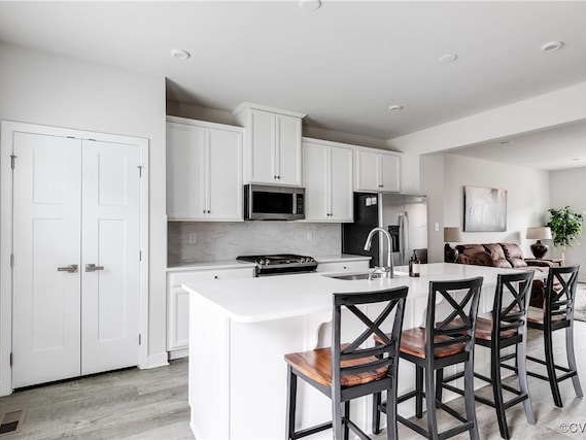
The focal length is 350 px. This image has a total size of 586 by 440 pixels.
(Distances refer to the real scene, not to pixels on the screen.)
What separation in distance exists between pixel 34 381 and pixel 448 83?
4417mm

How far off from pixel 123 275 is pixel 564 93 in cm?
456

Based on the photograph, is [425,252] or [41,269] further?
[425,252]

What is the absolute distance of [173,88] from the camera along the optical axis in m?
3.52

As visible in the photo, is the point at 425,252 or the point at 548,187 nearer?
the point at 425,252

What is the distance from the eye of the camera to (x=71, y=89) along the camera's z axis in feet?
9.54

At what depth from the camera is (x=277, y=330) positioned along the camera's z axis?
1.83 meters

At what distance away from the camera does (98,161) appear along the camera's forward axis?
2.98 m

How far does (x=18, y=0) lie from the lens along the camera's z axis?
2184 mm

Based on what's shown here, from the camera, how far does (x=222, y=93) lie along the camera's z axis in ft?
11.9

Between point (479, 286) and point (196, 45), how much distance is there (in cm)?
258

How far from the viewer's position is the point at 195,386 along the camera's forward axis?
6.90ft

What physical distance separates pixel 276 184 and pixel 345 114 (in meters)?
1.26

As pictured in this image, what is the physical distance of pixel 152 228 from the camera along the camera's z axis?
3.20m

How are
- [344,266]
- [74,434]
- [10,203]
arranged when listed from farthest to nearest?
[344,266], [10,203], [74,434]

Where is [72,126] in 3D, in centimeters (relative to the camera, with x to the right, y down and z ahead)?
(-182, -77, 290)

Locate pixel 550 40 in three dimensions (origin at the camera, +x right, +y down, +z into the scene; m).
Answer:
(1.92, -1.33, 2.61)

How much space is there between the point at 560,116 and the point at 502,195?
435 centimetres

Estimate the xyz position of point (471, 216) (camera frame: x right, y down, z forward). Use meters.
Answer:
(3.50, -0.06, 6.88)

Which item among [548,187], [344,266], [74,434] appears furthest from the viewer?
[548,187]

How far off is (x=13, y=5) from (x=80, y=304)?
7.12 ft

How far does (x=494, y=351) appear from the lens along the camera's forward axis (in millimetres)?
2094

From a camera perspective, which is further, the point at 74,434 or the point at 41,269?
the point at 41,269
